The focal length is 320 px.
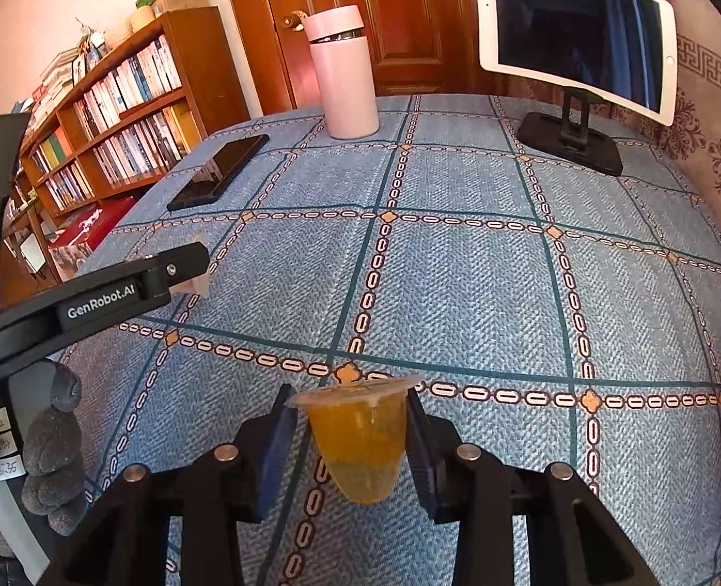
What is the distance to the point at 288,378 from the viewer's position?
0.507 ft

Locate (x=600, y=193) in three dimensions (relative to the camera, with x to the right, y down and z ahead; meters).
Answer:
(0.229, -0.098, 0.227)

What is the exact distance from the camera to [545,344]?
0.146 m

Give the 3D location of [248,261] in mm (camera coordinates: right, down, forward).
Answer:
(-81, -24, 221)

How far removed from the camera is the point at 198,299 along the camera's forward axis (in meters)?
0.204

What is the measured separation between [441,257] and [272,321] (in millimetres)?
111

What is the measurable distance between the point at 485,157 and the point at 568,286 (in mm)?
173

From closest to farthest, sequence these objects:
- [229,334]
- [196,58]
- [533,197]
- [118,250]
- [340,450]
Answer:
[340,450]
[229,334]
[533,197]
[118,250]
[196,58]

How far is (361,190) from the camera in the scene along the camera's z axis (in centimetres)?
25.8

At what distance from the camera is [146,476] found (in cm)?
5.7

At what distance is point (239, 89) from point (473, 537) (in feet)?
3.784

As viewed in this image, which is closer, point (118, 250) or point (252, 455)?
point (252, 455)

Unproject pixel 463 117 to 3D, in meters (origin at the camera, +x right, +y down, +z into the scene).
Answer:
(0.139, -0.236, 0.363)

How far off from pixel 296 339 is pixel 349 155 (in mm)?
220

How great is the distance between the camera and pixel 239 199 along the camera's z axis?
0.942 ft

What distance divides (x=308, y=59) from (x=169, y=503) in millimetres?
1055

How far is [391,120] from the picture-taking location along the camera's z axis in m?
0.372

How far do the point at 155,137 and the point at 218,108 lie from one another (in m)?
0.323

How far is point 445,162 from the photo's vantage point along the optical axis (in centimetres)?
27.7

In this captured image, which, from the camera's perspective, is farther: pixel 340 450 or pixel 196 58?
pixel 196 58

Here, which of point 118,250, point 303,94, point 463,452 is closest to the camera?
point 463,452

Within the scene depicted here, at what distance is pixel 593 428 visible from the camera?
0.364 feet

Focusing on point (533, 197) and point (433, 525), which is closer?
point (433, 525)
